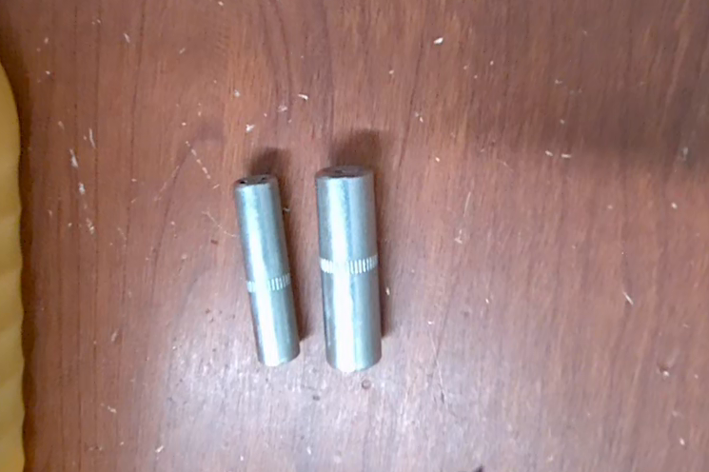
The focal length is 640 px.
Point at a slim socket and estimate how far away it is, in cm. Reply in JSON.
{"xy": [256, 191], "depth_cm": 16.3}
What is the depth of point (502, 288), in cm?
16.4
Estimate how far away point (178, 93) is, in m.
0.175
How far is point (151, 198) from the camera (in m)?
0.181
